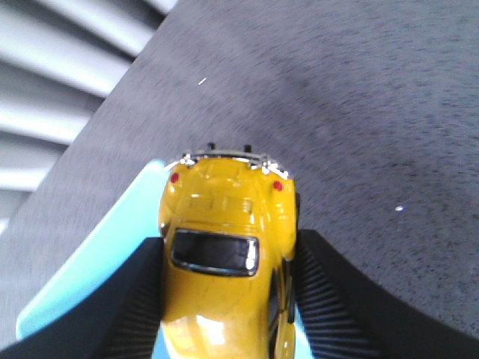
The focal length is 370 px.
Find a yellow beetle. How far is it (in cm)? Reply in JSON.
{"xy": [227, 220], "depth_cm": 10.0}
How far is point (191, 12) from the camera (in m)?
0.478
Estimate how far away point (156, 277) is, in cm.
10.2
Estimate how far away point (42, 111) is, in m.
0.460
